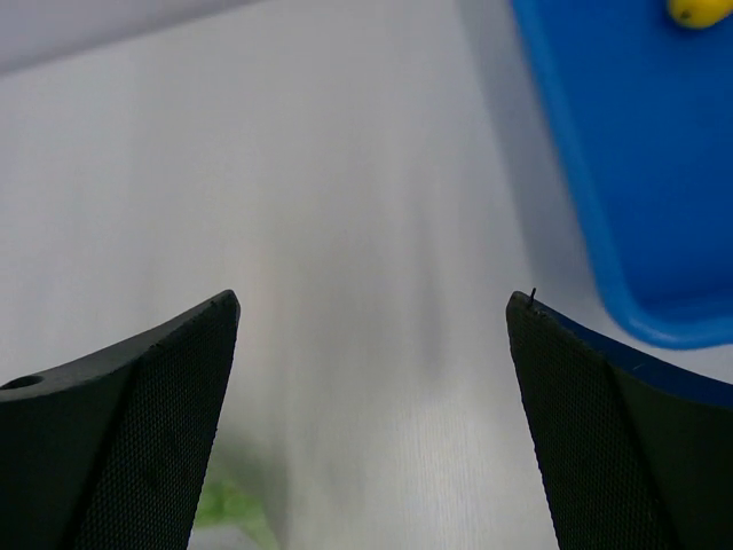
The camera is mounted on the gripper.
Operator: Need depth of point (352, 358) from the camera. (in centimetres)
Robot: 43.3
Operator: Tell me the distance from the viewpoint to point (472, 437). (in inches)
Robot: 15.4
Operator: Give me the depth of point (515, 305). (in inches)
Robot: 4.9
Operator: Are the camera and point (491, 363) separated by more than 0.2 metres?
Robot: yes
